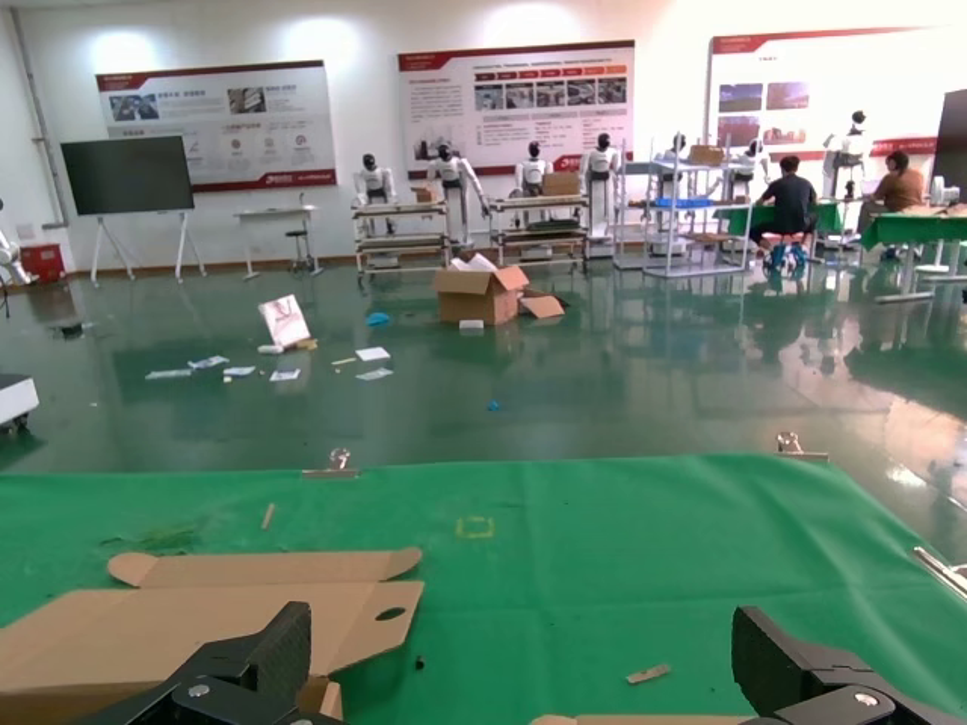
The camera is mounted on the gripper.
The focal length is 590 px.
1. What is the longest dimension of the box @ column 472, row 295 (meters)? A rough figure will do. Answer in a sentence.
The real-world length of the box @ column 472, row 295 comes to approximately 0.6 m.
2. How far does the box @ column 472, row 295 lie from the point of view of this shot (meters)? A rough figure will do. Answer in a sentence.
The distance between the lens and the box @ column 472, row 295 is 4.3 m.
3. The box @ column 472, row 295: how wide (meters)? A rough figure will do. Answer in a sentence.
The box @ column 472, row 295 is approximately 0.3 m in width.
